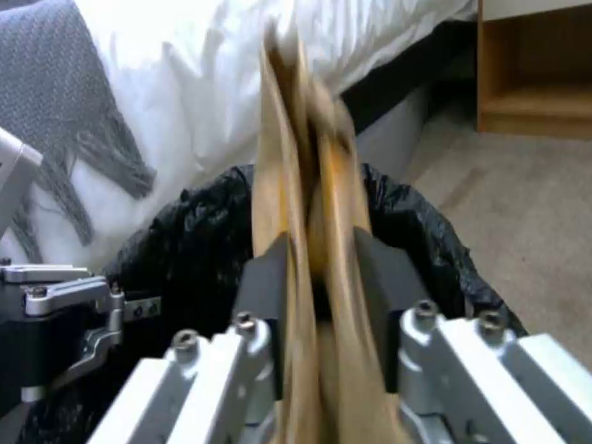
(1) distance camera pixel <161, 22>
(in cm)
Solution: 45.3
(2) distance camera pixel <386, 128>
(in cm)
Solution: 89.2
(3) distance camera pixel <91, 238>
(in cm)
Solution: 42.4
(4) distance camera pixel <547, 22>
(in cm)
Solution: 106.6
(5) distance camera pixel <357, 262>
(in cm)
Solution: 11.6
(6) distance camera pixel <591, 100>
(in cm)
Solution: 88.8
